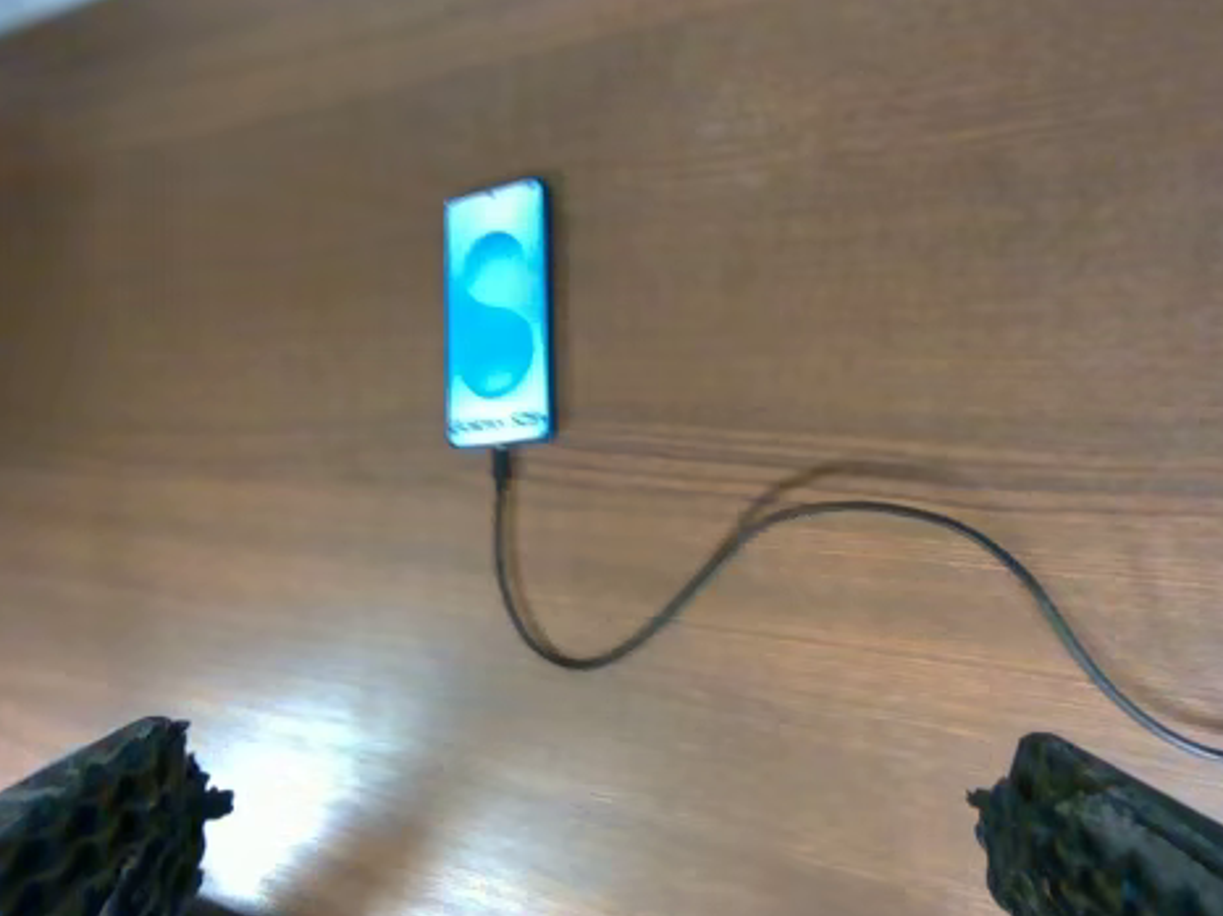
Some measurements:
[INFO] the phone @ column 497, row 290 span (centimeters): 15.9
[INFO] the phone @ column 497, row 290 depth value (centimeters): 51.8
